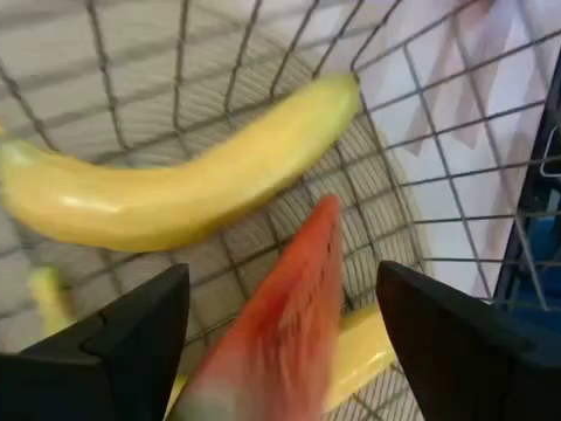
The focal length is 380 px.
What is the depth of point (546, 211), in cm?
26.8
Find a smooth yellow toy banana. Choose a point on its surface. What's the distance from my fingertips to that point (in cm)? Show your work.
Where the fingertips would meet: pixel (284, 280), depth ≈ 11.0 cm
Smooth yellow toy banana: pixel (111, 208), depth ≈ 15.3 cm
Forward = object depth - fingertip depth = 15.3 - 11.0 = 4.3 cm
Right of the fingertips ≈ -6.6 cm
Down from the fingertips ≈ -2.1 cm
Straight-line distance = sqrt(forward^2 + right^2 + down^2) = sqrt(4.3^2 + (-6.6)^2 + (-2.1)^2) = 8.2 cm
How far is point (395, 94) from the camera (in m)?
0.248
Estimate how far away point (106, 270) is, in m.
0.187
